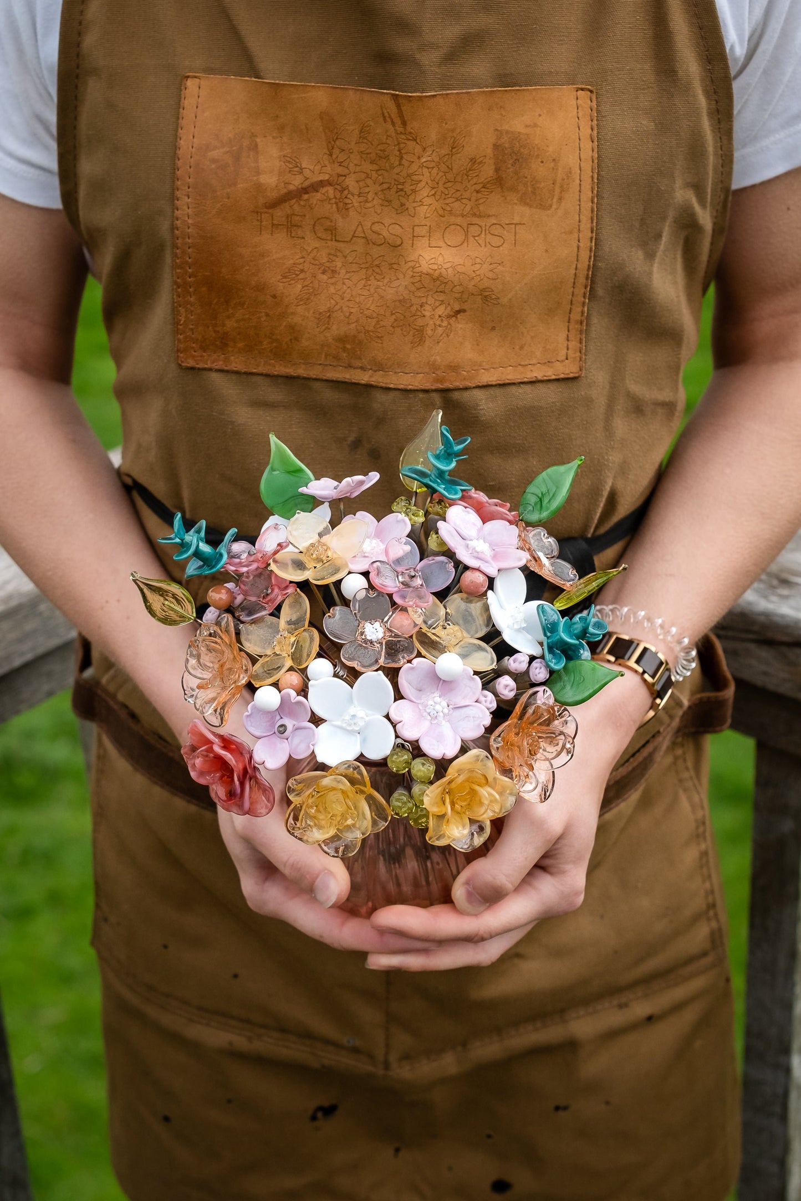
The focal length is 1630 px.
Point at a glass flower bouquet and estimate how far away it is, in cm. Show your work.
Location: (388, 663)
Edges: (352, 908), (438, 411)
Apparent span = √((438 − 352)² + (908 − 411)²) = 504 px
Physical span ≈ 23.0 cm
Depth = focal length × physical span ÷ apparent span = 1630 × 23.0 ÷ 504 = 74.4 cm
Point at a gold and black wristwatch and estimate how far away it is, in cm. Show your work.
Location: (639, 664)
Edges: (604, 634), (669, 694)
Apparent span = √((669 − 604)² + (694 − 634)²) = 88 px
Physical span ≈ 4.7 cm
Depth = focal length × physical span ÷ apparent span = 1630 × 4.7 ÷ 88 = 87.1 cm
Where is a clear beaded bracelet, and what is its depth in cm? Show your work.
Location: (656, 630)
Edges: (600, 604), (695, 662)
Apparent span = √((695 − 600)² + (662 − 604)²) = 111 px
Physical span ≈ 6.1 cm
Depth = focal length × physical span ÷ apparent span = 1630 × 6.1 ÷ 111 = 89.6 cm
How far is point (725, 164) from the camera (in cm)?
84.2
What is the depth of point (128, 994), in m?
1.016
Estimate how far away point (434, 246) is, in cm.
82.2
